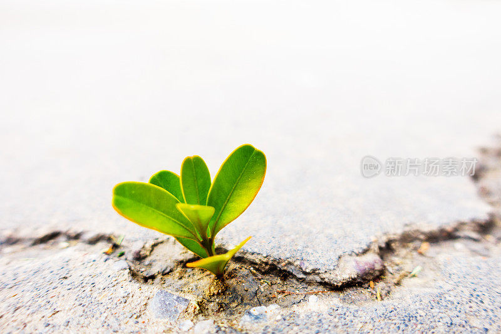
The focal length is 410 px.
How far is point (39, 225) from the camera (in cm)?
16.0
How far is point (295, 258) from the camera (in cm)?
13.6
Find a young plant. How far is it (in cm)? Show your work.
Position in the image: (196, 202)
Edges: (124, 217), (261, 184)
Apparent span = sqrt((261 - 124)^2 + (217 - 184)^2) = 141 px
True span ≈ 3.9 cm
Depth = focal length * true span / apparent span = 410 * 3.9 / 141 = 11.3 cm
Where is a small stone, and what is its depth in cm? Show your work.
Position in the image: (168, 305)
Edges: (149, 304), (187, 306)
Apparent span = sqrt((187 - 149)^2 + (306 - 304)^2) = 38 px
True span ≈ 1.1 cm
Depth = focal length * true span / apparent span = 410 * 1.1 / 38 = 11.9 cm
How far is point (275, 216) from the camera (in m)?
0.162
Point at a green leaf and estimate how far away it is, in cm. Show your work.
Position in the image: (236, 185)
Edges: (211, 237), (255, 148)
Apparent span = sqrt((255 - 211)^2 + (237 - 148)^2) = 99 px
True span ≈ 2.8 cm
Depth = focal length * true span / apparent span = 410 * 2.8 / 99 = 11.6 cm
